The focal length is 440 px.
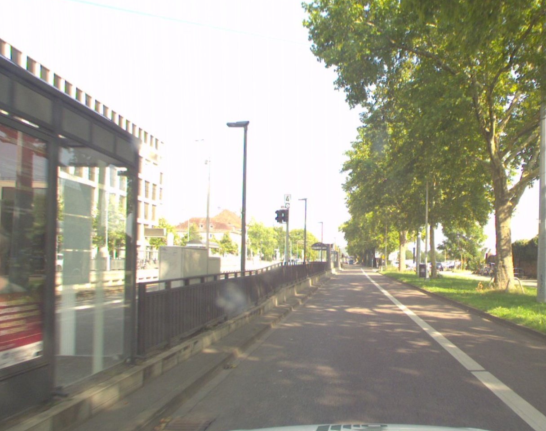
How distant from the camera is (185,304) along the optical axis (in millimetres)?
6776

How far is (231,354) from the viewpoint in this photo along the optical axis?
6903mm

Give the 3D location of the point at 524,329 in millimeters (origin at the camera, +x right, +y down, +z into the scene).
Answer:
(5257, 2329, 8191)

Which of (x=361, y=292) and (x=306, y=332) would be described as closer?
(x=306, y=332)

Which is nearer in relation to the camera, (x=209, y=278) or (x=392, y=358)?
(x=392, y=358)

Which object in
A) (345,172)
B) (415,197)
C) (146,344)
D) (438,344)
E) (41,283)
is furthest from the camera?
(345,172)

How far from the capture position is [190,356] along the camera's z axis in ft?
21.1

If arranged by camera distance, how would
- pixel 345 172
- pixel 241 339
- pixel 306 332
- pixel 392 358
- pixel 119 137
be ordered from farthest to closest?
pixel 345 172
pixel 306 332
pixel 241 339
pixel 392 358
pixel 119 137

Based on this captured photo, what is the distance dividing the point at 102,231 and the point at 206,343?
316 centimetres

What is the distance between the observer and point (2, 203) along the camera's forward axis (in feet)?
164

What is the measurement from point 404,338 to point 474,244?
6995 cm

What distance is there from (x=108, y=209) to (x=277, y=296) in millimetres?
9707

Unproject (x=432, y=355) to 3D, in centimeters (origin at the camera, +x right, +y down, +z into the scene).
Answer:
(253, 218, 643)

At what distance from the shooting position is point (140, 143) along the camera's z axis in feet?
17.9

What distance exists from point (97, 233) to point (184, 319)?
8.03 ft

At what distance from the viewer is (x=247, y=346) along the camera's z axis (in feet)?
25.8

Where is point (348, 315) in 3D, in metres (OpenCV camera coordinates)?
(2.14, 2.77, 11.79)

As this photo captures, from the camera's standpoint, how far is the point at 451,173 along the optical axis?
29.4 meters

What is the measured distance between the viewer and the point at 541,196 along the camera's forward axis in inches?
552

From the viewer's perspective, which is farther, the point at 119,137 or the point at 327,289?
the point at 327,289

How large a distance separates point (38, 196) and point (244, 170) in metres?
39.7

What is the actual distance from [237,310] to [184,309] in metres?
3.76

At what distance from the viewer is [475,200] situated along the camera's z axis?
30.0m
